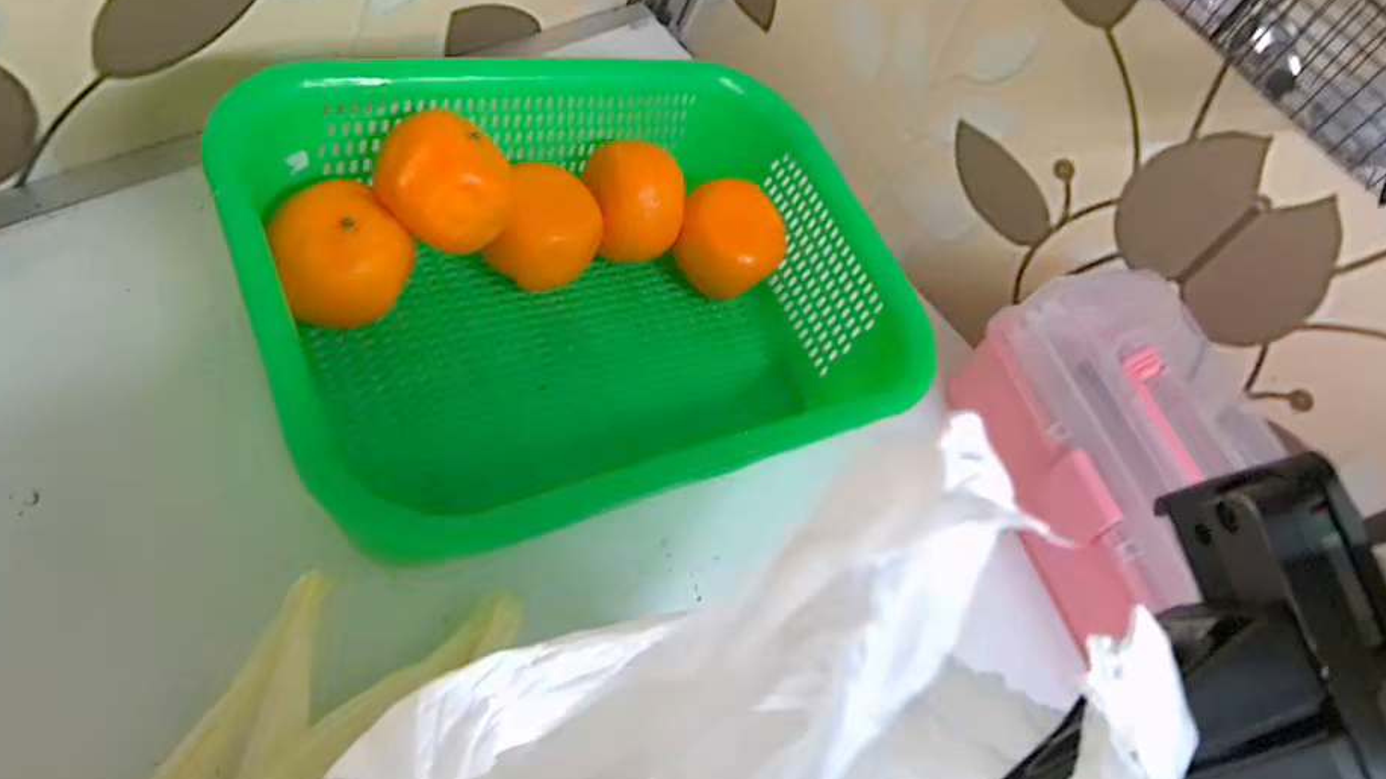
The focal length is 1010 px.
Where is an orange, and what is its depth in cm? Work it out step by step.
Location: (345, 253)
Edge pixels: (323, 184), (366, 324)
Apparent span = √((366 - 323)² + (324 - 184)²) = 146 px
Actual span ≈ 7.2 cm
Distance from the camera = focal length · actual span / apparent span = 1010 · 7.2 / 146 = 49.8 cm
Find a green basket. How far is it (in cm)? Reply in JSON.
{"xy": [506, 410], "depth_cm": 56.9}
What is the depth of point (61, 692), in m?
0.402
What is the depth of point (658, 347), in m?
0.647
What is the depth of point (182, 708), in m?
0.418
